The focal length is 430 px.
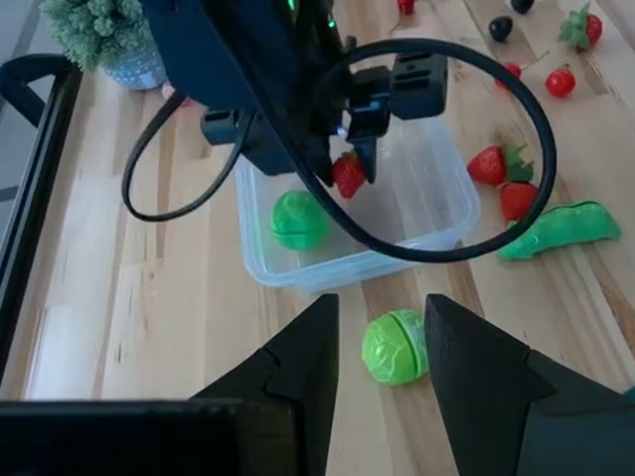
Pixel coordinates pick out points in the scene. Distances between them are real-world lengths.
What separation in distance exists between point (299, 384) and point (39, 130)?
1.963 ft

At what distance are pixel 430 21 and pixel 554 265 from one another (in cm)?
34.2

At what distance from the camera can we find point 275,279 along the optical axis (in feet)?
1.031

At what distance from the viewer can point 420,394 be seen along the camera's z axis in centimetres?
29.8

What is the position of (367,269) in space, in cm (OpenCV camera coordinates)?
(3.8, 2.3, 31.7)

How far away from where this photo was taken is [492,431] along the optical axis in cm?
6.6

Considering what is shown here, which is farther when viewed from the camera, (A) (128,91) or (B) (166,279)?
(A) (128,91)

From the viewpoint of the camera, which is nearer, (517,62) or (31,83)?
(517,62)

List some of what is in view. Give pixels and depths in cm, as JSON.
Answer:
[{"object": "tupperware", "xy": [446, 210], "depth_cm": 36.3}, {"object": "green ball-shaped vegetable", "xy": [393, 349], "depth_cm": 28.6}]

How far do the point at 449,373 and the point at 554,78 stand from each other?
16.39 inches

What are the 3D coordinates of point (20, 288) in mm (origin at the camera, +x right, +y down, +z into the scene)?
(-284, 49, 431)

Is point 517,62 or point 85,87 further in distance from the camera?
point 85,87

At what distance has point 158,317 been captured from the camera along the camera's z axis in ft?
1.260

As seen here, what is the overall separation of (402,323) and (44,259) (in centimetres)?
36.8

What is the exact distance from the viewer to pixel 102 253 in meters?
0.437

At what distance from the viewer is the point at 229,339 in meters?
0.358

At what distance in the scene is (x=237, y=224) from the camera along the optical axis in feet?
1.370

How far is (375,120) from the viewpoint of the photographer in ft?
0.847
